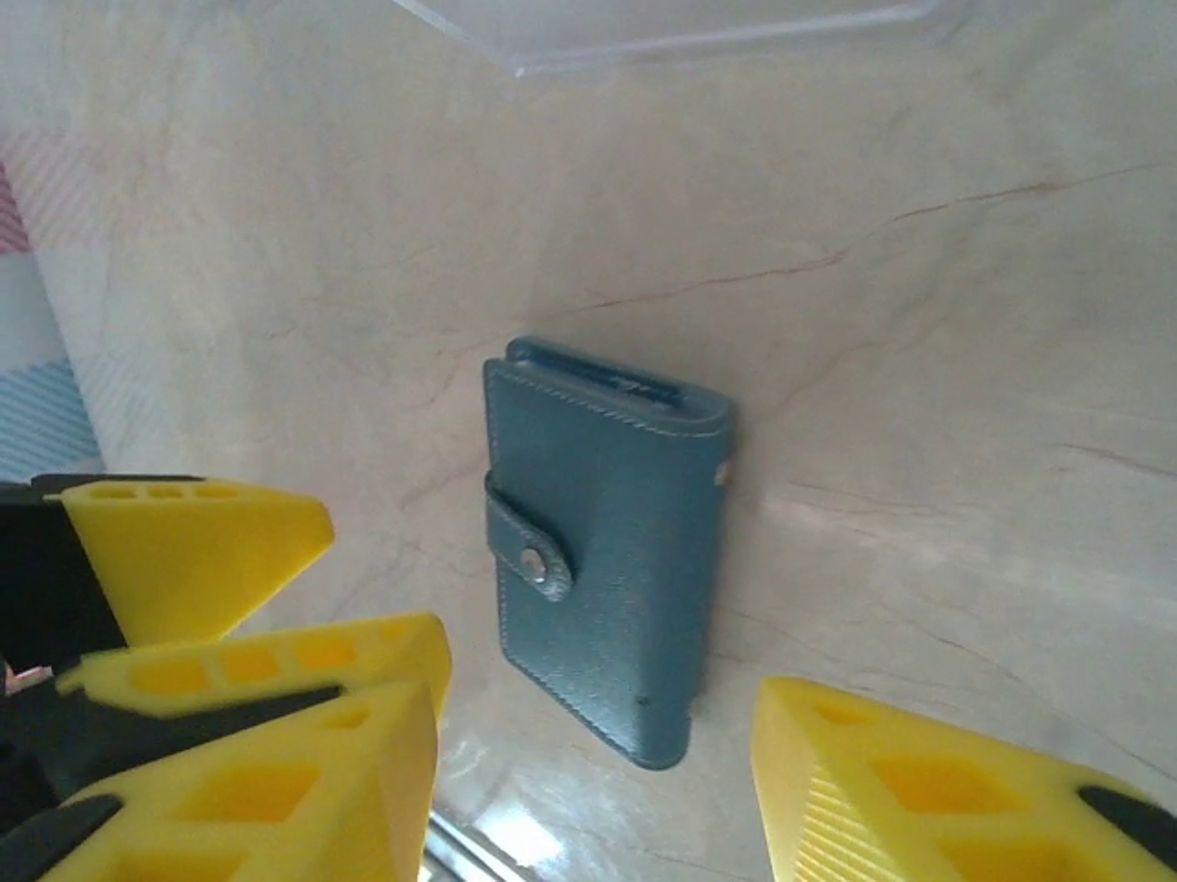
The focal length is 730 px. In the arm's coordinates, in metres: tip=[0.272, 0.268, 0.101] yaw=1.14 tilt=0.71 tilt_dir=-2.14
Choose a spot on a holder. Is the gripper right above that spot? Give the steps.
Holder: at (607, 552)
Where the gripper would land: (855, 489)
Offset right in the picture: about -0.052 m
Offset up in the picture: about -0.025 m
Picture right, in the arm's axes = (cos(yaw), sin(yaw)) = (cos(1.14), sin(1.14)) = (0.418, 0.909)
Picture up, in the arm's axes = (-sin(yaw), cos(yaw)) = (-0.909, 0.418)
Move = offset right * picture right + offset up * picture up = -0.052 * (0.418, 0.909) + (-0.025) * (-0.909, 0.418) = (0.001, -0.058) m
Goal = tip + move = (0.272, 0.268) + (0.001, -0.058) = (0.273, 0.210) m
Distance to move = sqrt(0.001^2 + (-0.058)^2) = 0.058 m
Lined up (within 0.02 m)? 0.058 >= 0.02, so no
